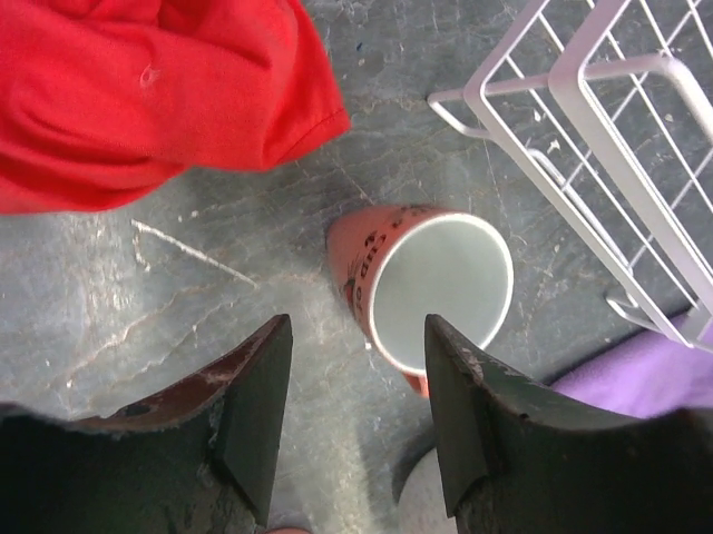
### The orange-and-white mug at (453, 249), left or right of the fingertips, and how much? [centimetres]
Right by 4.3 cm.

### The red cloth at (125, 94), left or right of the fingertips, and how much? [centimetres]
Left by 8.2 cm.

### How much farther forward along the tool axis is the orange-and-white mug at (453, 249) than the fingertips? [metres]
0.049 m.

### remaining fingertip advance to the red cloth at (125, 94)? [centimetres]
6.6 cm.

